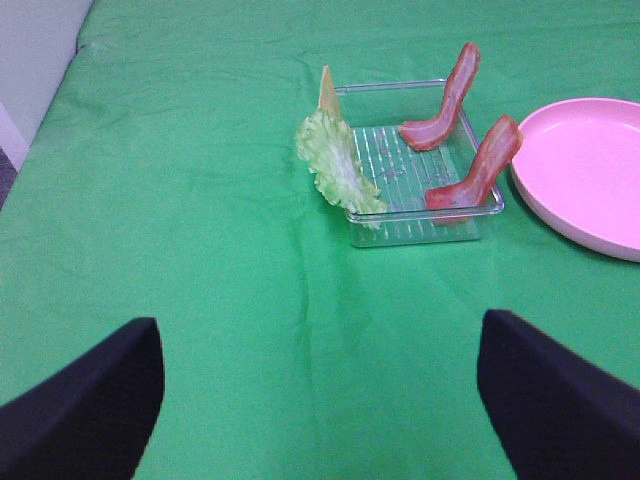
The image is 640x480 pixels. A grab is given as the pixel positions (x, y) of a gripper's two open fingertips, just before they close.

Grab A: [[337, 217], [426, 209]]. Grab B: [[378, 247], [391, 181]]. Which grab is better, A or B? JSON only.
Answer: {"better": "B", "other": "too_narrow"}

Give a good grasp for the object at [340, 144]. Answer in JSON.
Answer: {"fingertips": [[366, 246], [396, 183]]}

